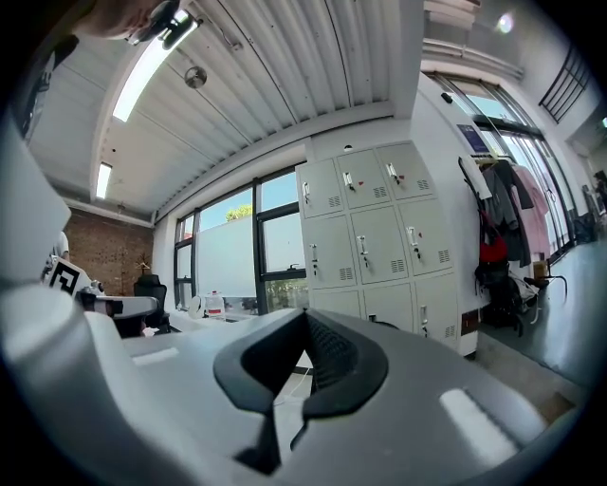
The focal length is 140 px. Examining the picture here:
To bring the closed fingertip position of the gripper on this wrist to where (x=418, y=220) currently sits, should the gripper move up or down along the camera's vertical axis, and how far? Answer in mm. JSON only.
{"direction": "up", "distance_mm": 151}

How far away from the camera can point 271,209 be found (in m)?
1.878

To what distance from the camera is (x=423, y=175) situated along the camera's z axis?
717mm

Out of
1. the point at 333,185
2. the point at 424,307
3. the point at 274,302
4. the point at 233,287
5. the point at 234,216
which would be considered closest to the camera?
the point at 424,307

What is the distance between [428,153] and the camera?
1.102 metres

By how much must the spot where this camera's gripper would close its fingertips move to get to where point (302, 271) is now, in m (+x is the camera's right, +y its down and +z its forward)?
(-0.060, 0.337, 1.505)

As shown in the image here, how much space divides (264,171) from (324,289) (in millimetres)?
1918

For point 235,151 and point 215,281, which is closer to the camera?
point 235,151

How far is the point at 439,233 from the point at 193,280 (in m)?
3.452

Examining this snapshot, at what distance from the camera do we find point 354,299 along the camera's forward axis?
0.731 m

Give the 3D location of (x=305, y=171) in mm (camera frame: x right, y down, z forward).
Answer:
(-15, -480, 976)

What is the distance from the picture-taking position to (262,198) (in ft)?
6.793

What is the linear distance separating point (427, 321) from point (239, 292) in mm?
2115

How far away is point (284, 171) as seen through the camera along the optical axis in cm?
199.1

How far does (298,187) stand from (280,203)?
102.3 centimetres

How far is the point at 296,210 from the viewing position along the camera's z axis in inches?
69.43

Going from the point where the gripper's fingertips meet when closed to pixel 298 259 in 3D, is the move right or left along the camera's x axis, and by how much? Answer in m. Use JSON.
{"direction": "left", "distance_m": 0.108}

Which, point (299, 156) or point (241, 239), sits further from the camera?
point (241, 239)

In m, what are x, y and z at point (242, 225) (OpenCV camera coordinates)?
(-1.000, -0.191, 2.063)

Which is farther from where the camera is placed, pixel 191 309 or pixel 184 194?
pixel 184 194

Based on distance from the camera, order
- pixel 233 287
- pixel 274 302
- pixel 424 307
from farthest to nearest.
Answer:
pixel 233 287 → pixel 274 302 → pixel 424 307

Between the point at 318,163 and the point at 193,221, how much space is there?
289.2cm

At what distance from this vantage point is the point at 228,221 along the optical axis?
2225mm

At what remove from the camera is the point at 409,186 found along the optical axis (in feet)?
2.421

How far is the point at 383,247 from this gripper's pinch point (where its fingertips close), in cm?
75.7

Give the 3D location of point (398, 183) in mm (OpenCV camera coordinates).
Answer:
(557, -333, 762)

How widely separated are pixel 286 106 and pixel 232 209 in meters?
1.743
